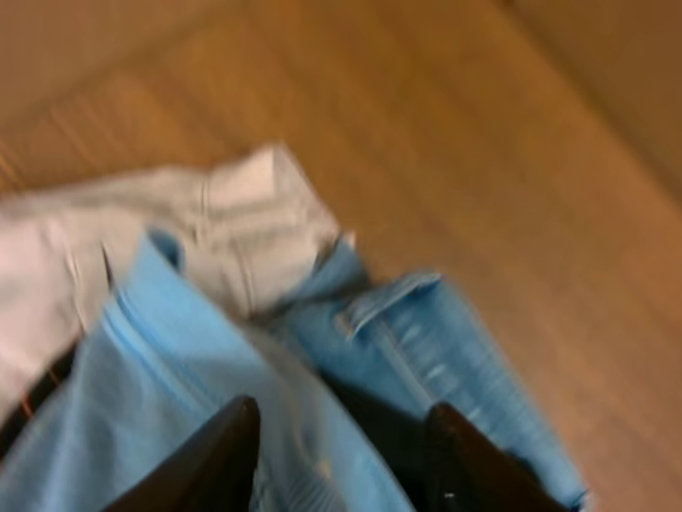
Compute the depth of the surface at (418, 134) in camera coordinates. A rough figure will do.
Approximately 34 cm.

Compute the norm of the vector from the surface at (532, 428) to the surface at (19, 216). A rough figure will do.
approx 25 cm

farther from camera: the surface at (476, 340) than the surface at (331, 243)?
no

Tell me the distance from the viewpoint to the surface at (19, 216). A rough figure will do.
That's 21 cm.

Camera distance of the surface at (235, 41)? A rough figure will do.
Looks like 33 cm.

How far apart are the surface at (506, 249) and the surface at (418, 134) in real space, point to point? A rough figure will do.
My estimate is 11 cm.

